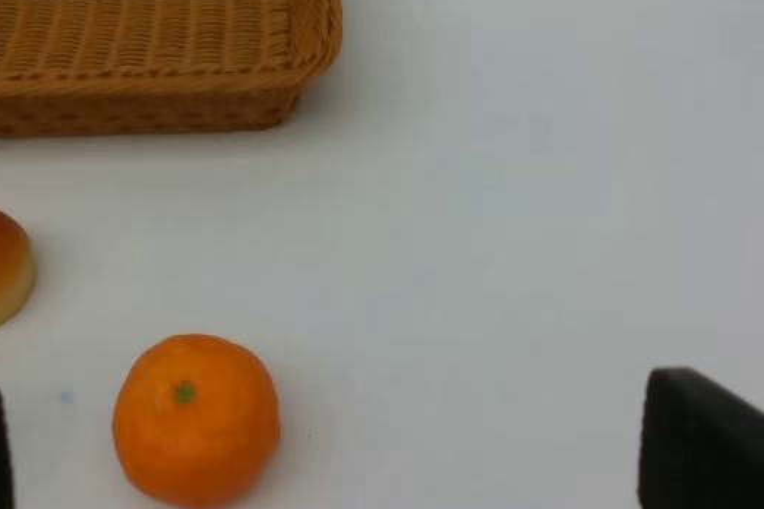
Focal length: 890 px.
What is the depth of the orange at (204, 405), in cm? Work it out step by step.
True size ≈ 6.9 cm
Edge pixels: (158, 498), (235, 345)
Apparent size = √((235 - 158)² + (498 - 345)²) = 171 px
Distance from the camera = focal length · true size / apparent size = 890 · 6.9 / 171 = 35.9 cm
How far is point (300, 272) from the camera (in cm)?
47.6
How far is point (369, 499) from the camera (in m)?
0.393
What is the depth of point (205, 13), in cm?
62.1
